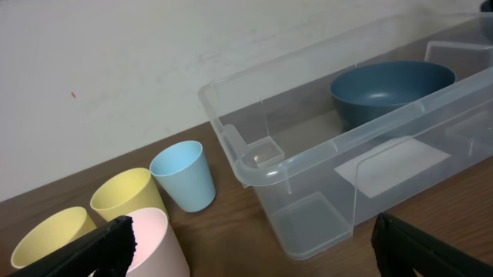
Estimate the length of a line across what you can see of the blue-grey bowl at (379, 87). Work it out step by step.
Real size ≈ 16.5 cm
Opposite edges: (335, 107), (433, 63)
Size in pixels = √((433 − 335)² + (107 − 63)²) = 107 px
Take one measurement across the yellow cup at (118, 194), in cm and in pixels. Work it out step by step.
Real size ≈ 8.2 cm
Opposite edges: (91, 199), (156, 189)
Size in pixels = √((156 − 91)² + (199 − 189)²) = 66 px
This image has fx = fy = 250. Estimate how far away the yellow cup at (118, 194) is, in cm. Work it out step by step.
Depth = focal length × real size / size in pixels = 250 × 8.2 / 66 = 31.1 cm
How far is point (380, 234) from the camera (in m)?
0.08
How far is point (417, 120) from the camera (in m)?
0.21
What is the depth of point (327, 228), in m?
0.25
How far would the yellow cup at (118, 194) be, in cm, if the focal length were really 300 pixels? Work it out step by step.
Depth = focal length × real size / size in pixels = 300 × 8.2 / 66 = 37.3 cm
